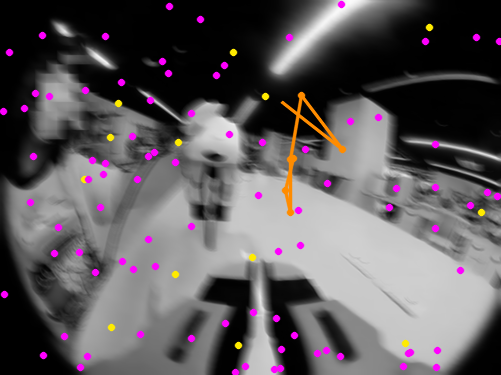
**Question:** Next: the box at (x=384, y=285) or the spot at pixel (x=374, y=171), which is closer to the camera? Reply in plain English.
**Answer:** Between the box at (x=384, y=285) and the spot at pixel (x=374, y=171), the one that comes first in depth is the box at (x=384, y=285).

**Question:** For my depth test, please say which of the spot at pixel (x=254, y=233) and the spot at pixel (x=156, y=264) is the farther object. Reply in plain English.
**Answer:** Of the spot at pixel (x=254, y=233) and the spot at pixel (x=156, y=264), the more remote from the camera is the spot at pixel (x=254, y=233).

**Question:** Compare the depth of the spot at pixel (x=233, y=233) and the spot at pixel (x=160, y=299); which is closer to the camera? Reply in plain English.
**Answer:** Between the spot at pixel (x=233, y=233) and the spot at pixel (x=160, y=299), the lens is nearest to the spot at pixel (x=160, y=299).

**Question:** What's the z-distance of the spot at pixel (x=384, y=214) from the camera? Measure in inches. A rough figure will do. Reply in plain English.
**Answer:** From the lens, the spot at pixel (x=384, y=214) is about 115 in away.

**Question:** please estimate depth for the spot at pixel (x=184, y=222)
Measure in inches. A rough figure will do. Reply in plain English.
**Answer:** From where the picture was taken, the spot at pixel (x=184, y=222) is about 17 in away.

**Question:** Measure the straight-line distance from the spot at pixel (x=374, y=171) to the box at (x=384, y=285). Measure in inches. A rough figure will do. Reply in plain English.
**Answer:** The distance of the spot at pixel (x=374, y=171) from the box at (x=384, y=285) is about 123 in.

